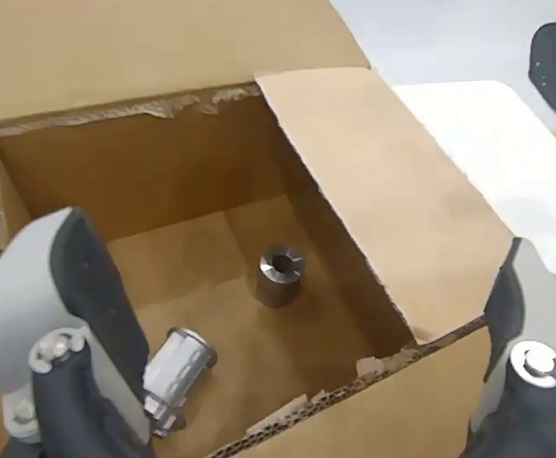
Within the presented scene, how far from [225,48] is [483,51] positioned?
2030 mm

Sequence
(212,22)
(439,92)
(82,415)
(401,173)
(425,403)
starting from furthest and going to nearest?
(439,92) > (212,22) > (401,173) > (425,403) > (82,415)

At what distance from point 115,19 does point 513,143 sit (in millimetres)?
549

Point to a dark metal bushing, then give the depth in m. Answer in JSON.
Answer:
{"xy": [281, 275], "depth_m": 0.364}

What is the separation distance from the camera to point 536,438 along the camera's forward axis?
7.3 centimetres

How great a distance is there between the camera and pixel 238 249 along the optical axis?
1.399ft

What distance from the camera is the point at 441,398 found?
0.703ft

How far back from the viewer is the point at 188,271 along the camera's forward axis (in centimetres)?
40.4

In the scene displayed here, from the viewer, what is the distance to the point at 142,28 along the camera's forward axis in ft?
1.07

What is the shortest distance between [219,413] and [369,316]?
0.522 ft

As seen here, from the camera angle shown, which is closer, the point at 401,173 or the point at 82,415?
the point at 82,415

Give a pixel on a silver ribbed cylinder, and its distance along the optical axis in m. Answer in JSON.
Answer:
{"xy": [174, 369], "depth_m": 0.310}

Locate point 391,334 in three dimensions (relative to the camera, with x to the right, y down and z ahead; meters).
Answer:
(0.103, 0.096, 0.379)

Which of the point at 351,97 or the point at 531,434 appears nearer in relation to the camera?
the point at 531,434

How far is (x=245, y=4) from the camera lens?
364mm

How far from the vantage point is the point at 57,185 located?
320 mm

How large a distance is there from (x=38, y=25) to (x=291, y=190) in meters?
0.27

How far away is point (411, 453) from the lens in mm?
197

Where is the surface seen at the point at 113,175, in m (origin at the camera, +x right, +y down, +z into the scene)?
(-0.131, -0.042, 0.341)
